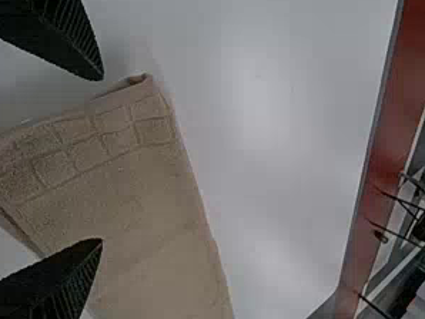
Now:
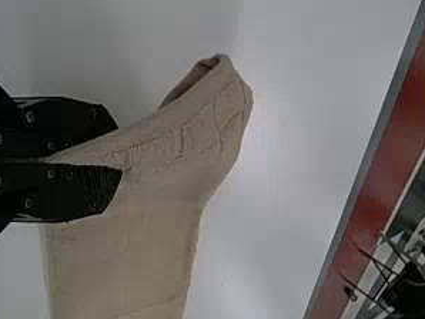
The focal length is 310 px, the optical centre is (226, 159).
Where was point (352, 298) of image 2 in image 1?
[384, 240]
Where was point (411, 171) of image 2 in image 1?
[423, 105]
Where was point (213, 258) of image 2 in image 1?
[248, 233]
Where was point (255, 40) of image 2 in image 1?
[251, 15]
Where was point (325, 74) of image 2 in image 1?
[326, 32]
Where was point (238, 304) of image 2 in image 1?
[279, 269]
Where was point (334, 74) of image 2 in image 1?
[334, 30]
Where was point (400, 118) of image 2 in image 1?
[403, 54]
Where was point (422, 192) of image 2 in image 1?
out of view
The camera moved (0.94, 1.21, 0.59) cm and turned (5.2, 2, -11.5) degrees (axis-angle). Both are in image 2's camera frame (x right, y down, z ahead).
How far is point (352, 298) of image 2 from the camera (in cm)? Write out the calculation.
In image 1: (384, 240)
Lens distortion: small
Corrected for the turn = (384, 240) rotated by (-5.2, -2, 11.5) degrees = (353, 299)
Shift in x = 353 - 352 = 1 px, too small to triangulate
Depth by eye ≈ 405.2 cm
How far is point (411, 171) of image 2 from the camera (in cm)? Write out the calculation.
In image 1: (423, 105)
Lens distortion: small
Corrected for the turn = (423, 105) rotated by (-5.2, -2, 11.5) degrees = (411, 172)
Shift in y = 172 - 171 = 1 px, too small to triangulate
Depth by eye ≈ 286.8 cm
